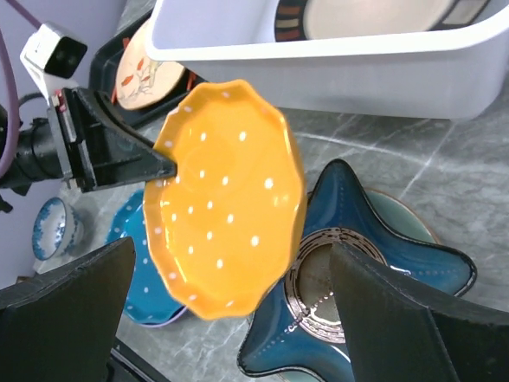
Which way the orange plate at [227, 198] moves to reach the star plate at [394, 249], left or right in the image: right.
For the bin at [346, 77] to get to the orange plate at [227, 198], it must be dragged across the image to the left.
Which way the pale green plate at [400, 215] moves to reach the orange plate at [227, 198], left or right in the image: left.
To align with the gripper, the dark-rimmed plate at [364, 16] must be shifted in the image frame to the left.
Vertical direction in the photo, the star plate at [394, 249] to the dark-rimmed plate at [364, 16]: up.
the on-screen vertical direction for getting the dark-rimmed plate at [364, 16] to the pale green plate at [400, 215] is down
